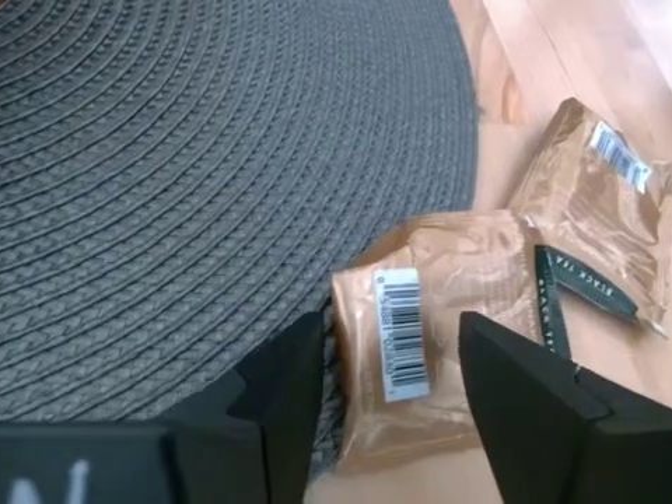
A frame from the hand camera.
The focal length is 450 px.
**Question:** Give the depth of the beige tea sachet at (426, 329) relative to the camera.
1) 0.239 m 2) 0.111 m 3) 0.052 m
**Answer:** 2)

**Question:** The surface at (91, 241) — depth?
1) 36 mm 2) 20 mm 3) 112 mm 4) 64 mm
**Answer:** 3)

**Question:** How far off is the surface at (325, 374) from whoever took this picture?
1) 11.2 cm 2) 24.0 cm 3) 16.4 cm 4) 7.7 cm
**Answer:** 1)

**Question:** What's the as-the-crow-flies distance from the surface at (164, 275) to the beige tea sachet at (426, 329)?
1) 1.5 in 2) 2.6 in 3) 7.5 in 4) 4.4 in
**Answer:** 2)

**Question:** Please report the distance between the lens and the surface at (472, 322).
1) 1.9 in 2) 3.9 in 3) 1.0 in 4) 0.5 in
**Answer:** 2)

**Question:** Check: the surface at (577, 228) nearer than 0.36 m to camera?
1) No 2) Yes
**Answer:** 2)

